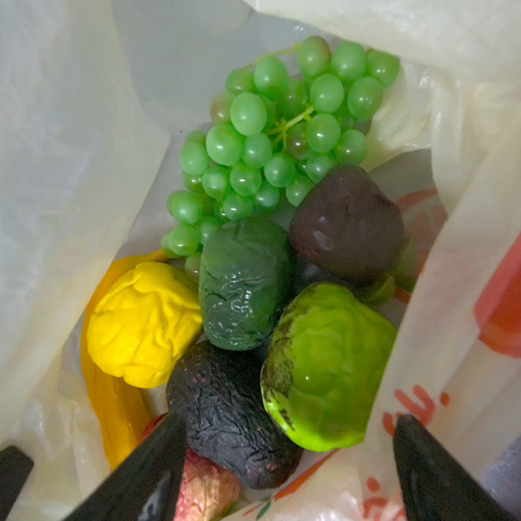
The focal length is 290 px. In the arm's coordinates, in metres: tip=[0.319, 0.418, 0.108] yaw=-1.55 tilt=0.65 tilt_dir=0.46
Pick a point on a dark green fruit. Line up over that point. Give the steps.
Dark green fruit: pixel (235, 435)
Spot straight below the gripper: (307, 401)
Gap right in the image ≈ -0.045 m
Gap up in the image ≈ -0.026 m
Image right, in the arm's axes = (cos(yaw), sin(yaw)) = (cos(-1.55), sin(-1.55)) = (0.021, -1.000)
Image up, in the arm's axes = (-sin(yaw), cos(yaw)) = (1.000, 0.021)
Move = gap right · image right + gap up · image up = -0.045 · (0.021, -1.000) + (-0.026) · (1.000, 0.021) = (-0.027, 0.044) m
New position = tip + move = (0.319, 0.418) + (-0.027, 0.044) = (0.292, 0.462) m
Distance to move = √((-0.027)² + 0.044²) = 0.052 m
Lined up before moving (within 0.02 m)? 0.052 ≥ 0.02, so no
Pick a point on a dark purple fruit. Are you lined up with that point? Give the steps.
Dark purple fruit: pixel (348, 226)
Spot straight below the gripper: (307, 401)
Gap right in the image ≈ 0.016 m
Gap up in the image ≈ 0.070 m
Image right, in the arm's axes = (cos(yaw), sin(yaw)) = (cos(-1.55), sin(-1.55)) = (0.021, -1.000)
Image up, in the arm's axes = (-sin(yaw), cos(yaw)) = (1.000, 0.021)
Move = gap right · image right + gap up · image up = 0.016 · (0.021, -1.000) + 0.070 · (1.000, 0.021) = (0.070, -0.015) m
New position = tip + move = (0.319, 0.418) + (0.070, -0.015) = (0.389, 0.403) m
Distance to move = √(0.070² + (-0.015)²) = 0.072 m
Lined up (within 0.02 m)? 0.072 ≥ 0.02, so no
